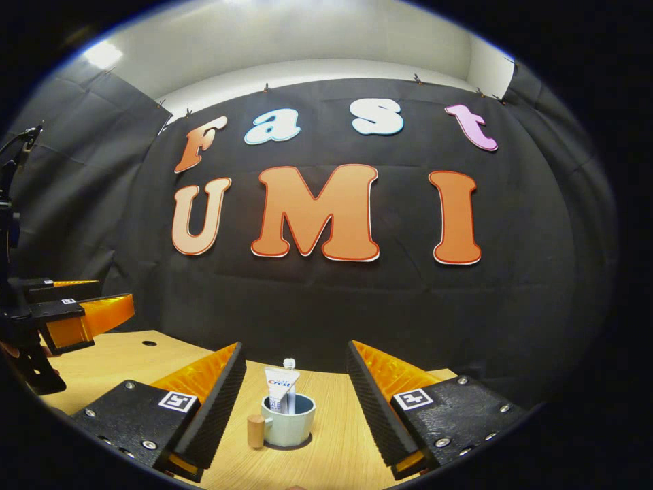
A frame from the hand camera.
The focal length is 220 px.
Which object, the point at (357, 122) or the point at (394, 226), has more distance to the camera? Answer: point at (357, 122)
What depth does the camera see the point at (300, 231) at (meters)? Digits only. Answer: 0.607
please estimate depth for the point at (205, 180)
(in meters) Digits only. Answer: 0.731
